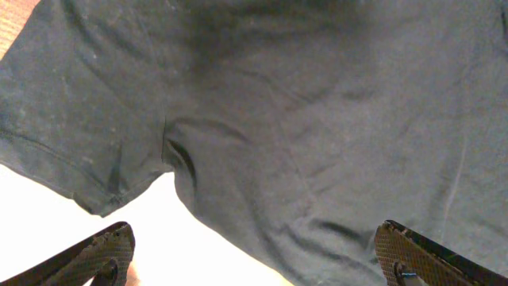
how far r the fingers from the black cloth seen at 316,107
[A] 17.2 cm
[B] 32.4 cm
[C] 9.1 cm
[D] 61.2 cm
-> A
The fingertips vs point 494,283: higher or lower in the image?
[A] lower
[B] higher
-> B
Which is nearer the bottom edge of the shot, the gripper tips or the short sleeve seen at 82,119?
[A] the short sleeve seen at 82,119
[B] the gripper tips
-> B
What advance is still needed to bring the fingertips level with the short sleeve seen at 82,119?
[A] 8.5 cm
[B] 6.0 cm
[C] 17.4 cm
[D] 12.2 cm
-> D
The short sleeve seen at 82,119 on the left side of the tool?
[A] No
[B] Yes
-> B
